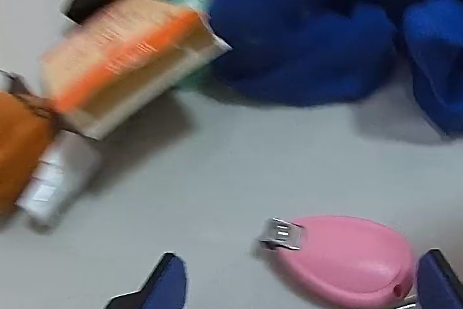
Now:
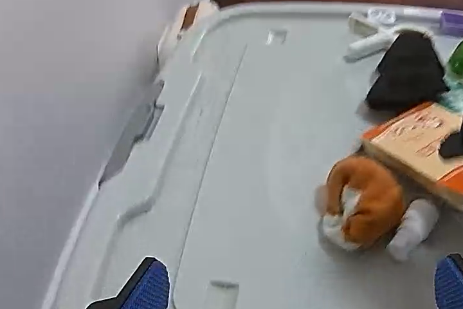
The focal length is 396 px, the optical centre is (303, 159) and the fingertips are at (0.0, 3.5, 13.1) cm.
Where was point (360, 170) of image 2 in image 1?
out of view
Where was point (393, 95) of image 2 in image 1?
out of view
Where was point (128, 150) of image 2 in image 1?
out of view
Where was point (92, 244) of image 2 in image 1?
out of view
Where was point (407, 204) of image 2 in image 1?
[46, 143]
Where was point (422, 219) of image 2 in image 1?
[62, 161]
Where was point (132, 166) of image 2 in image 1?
out of view
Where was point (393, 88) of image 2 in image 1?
out of view
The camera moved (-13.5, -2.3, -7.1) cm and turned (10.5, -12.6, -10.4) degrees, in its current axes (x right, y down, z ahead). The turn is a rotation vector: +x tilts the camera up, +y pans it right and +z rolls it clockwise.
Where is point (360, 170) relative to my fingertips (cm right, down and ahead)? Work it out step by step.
Match in image 1: out of view, so can't triangulate
Depth by eye ≈ 23.3 cm
Right of the camera = (x - centre x) * depth / focal length = (360 - 303) * 23.3 / 396 = 3.4 cm
Down from the camera = (y - centre y) * depth / focal length = (170 - 159) * 23.3 / 396 = 0.6 cm
From the fingertips = (right, down, depth) - fingertips = (3.4, 0.6, 23.3) - (0.0, 3.5, 13.1) = (3.4, -2.9, 10.2) cm
Between the fingers? no
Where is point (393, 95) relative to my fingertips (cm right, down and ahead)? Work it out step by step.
Match in image 1: out of view, so can't triangulate
Depth by eye ≈ 30.2 cm
Right of the camera ≈ 7.1 cm
Down from the camera ≈ -5.0 cm
From the fingertips = (right, down, depth) - fingertips = (7.1, -5.0, 30.2) - (0.0, 3.5, 13.1) = (7.1, -8.5, 17.1) cm
Between the fingers? no
